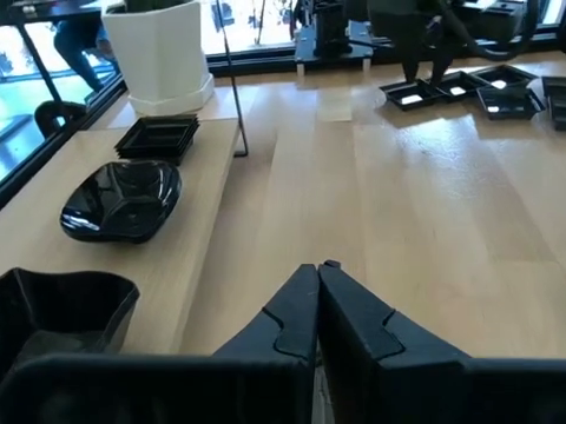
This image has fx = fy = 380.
depth to the surface at <465, 178> ... 377 millimeters.
depth to the surface at <285, 262> ... 316 millimeters.
depth to the surface at <127, 247> ... 282 millimeters.
